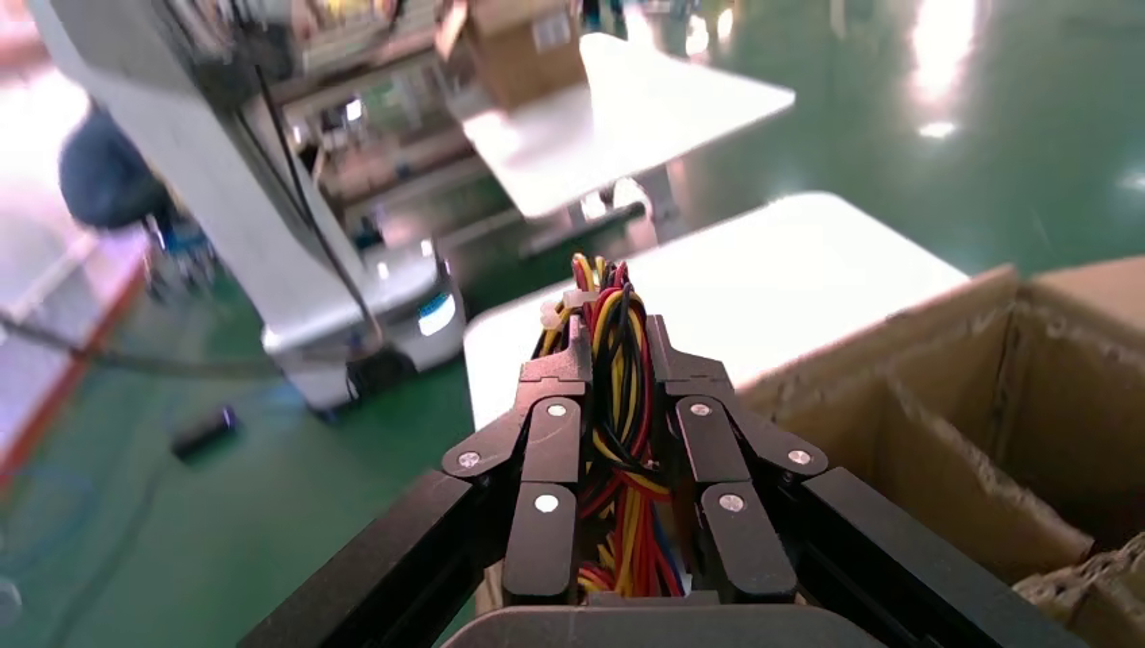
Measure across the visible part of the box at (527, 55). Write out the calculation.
True span: about 38.3 cm
Endpoints: (439, 55), (579, 55)
Span in pixels = 579 - 439 = 140 px
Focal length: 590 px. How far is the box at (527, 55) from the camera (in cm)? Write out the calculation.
Depth = focal length * true span / span in pixels = 590 * 38.3 / 140 = 161.4 cm
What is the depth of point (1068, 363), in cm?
24.2
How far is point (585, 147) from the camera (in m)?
1.29
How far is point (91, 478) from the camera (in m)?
2.07
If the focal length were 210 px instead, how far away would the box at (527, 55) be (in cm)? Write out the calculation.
Depth = focal length * true span / span in pixels = 210 * 38.3 / 140 = 57.4 cm
